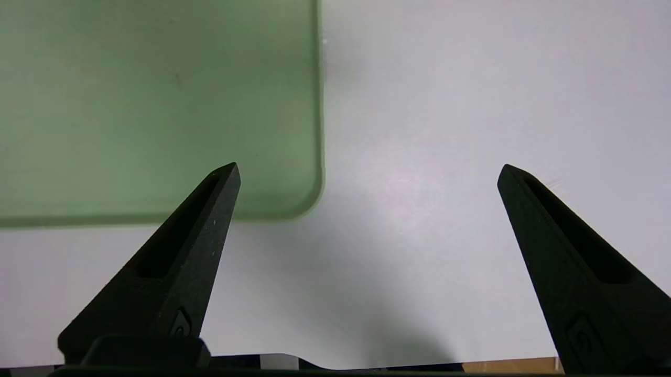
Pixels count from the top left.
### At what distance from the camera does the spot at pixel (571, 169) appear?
30.6 centimetres, roughly.

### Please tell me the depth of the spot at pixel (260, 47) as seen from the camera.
Maybe 26.4 centimetres.

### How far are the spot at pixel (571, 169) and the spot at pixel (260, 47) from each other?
About 28.9 centimetres, straight-line.

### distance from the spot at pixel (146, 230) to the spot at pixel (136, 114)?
~9.6 centimetres

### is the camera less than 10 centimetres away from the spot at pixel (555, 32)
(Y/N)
N

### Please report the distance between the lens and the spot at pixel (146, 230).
I'd say 28.6 centimetres.

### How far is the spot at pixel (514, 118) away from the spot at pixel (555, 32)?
About 7.5 centimetres.

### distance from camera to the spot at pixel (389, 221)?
Somewhere near 30.3 centimetres.

